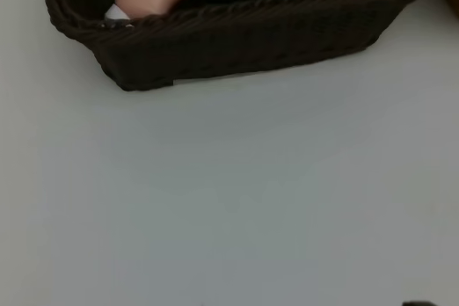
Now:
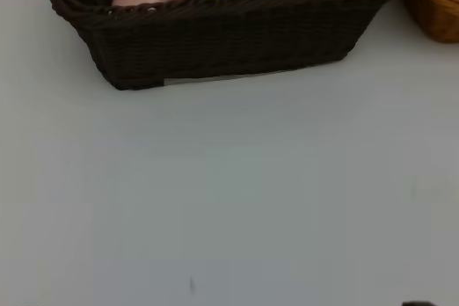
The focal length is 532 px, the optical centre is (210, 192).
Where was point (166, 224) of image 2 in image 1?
[178, 245]
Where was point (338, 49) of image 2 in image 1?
[360, 43]
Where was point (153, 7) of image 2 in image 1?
[161, 19]
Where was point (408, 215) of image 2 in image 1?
[426, 233]
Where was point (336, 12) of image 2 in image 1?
[360, 12]
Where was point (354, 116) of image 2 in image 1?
[375, 118]
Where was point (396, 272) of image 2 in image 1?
[410, 296]
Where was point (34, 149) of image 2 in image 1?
[41, 162]
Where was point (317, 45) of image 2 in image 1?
[338, 41]
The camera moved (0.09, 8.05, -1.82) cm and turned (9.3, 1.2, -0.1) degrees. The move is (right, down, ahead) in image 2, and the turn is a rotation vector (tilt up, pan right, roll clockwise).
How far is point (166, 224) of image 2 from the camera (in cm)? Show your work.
In image 1: (178, 245)
Lens distortion: small
Corrected for the turn = (178, 245) rotated by (-9.3, -1.2, 0.1) degrees = (165, 335)
Parallax in y = 335 − 224 = 111 px
Pixels from centre = 335 − 192 = 143 px
Depth = (focal length × move down − pixels from centre × move ahead) / parallax = (532 × 8.05 − 143 × (-1.82)) / 111 = (4282.6 − (-260.26)) / 111 = 4542.86 / 111 = 40.9 cm
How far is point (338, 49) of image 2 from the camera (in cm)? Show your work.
In image 1: (360, 43)
Lens distortion: small
Corrected for the turn = (360, 43) rotated by (-9.3, -1.2, 0.1) degrees = (344, 134)
Parallax in y = 134 − 49 = 85 px
Pixels from centre = 134 − 192 = -58 px
Depth = (focal length × move down − pixels from centre × move ahead) / parallax = (532 × 8.05 − (-58) × (-1.82)) / 85 = (4282.6 − 105.56) / 85 = 4177.04 / 85 = 49.1 cm
